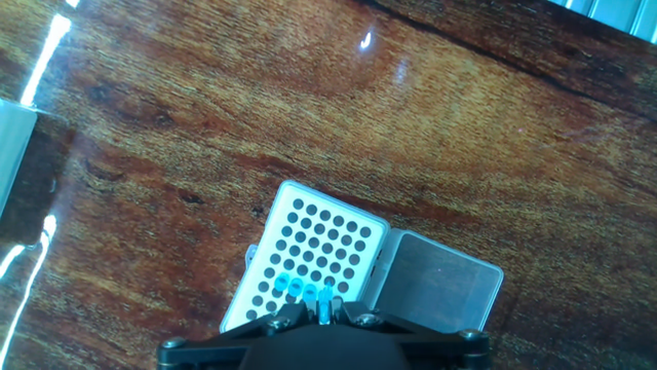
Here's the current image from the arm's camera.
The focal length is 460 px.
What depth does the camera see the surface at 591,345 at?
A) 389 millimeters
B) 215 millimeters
A) 389 millimeters
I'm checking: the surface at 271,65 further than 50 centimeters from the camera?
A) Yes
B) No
B) No
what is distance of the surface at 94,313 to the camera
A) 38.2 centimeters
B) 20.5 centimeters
A) 38.2 centimeters
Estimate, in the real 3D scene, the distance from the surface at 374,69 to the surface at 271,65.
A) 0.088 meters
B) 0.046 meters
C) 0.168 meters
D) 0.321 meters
A) 0.088 meters
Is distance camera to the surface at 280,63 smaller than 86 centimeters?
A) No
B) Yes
B) Yes
